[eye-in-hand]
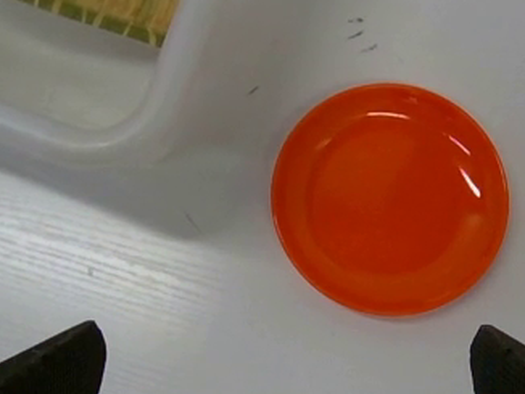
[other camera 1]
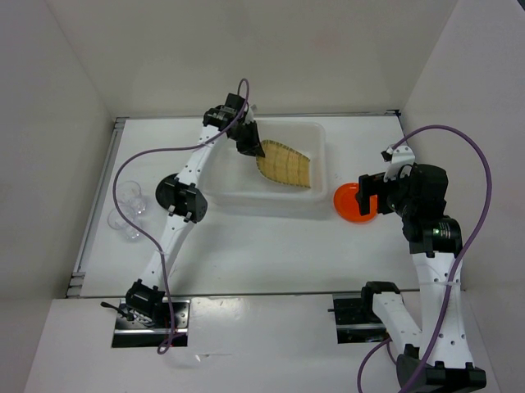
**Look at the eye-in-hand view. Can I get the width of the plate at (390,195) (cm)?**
15.3

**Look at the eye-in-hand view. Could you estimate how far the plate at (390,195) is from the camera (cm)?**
40.9

